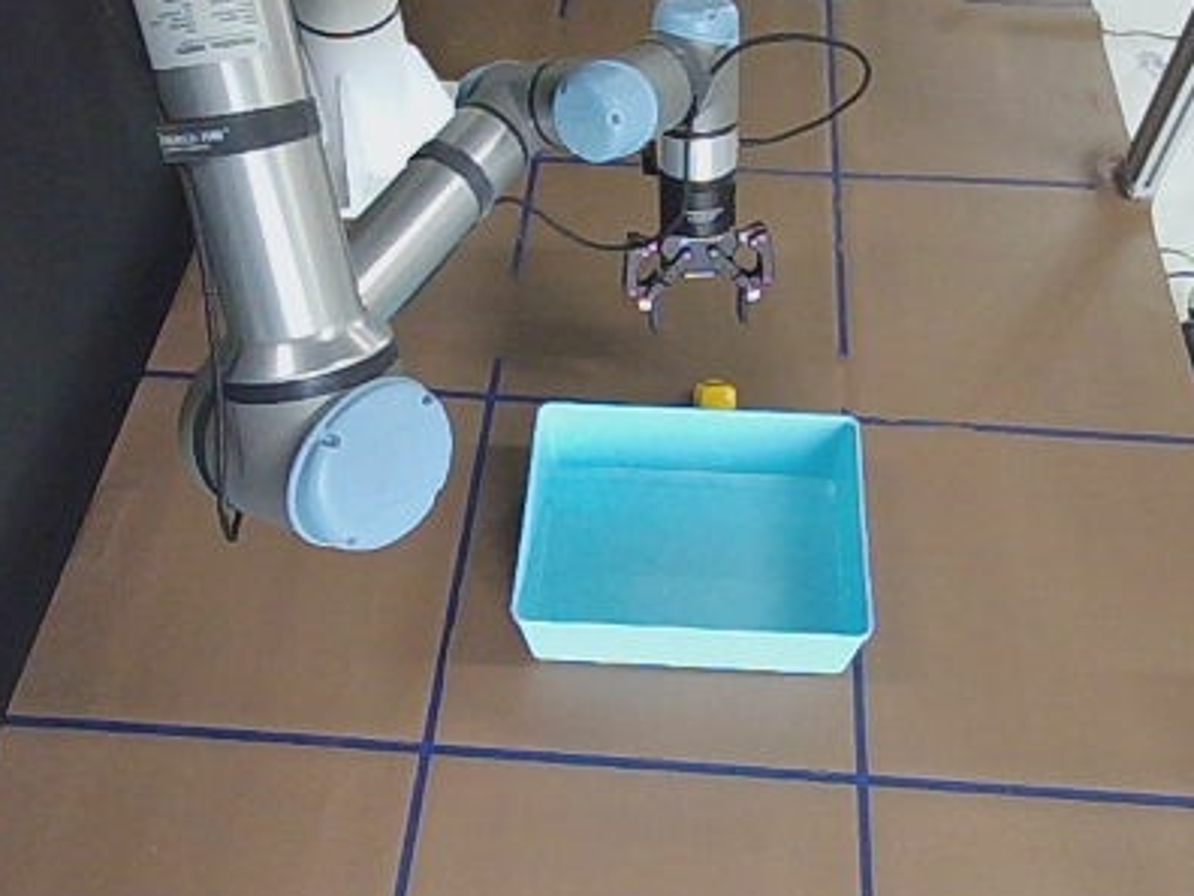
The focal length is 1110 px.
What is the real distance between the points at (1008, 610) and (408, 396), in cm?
67.8
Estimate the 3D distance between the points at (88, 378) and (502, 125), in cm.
69.9
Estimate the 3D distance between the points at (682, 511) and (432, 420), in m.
0.473
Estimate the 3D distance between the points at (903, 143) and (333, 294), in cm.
103.2
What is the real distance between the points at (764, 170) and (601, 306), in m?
0.316
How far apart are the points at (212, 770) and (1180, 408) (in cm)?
107.4
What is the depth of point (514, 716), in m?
1.041
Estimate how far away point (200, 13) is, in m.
0.611
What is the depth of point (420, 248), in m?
0.903
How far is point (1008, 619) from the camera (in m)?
1.098
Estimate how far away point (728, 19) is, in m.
0.946
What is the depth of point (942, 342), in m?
1.303
